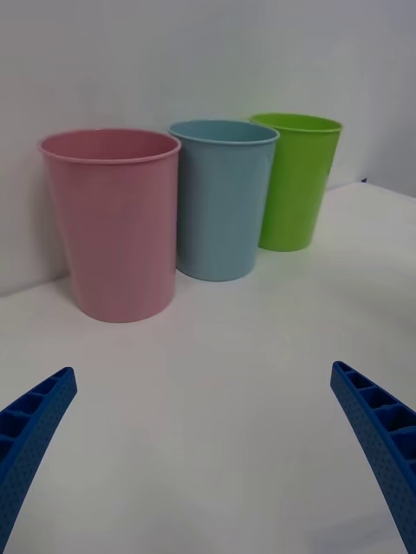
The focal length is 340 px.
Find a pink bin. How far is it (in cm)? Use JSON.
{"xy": [113, 221], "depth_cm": 38.6}
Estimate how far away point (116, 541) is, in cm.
25.8
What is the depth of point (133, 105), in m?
0.488
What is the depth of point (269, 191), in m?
0.598
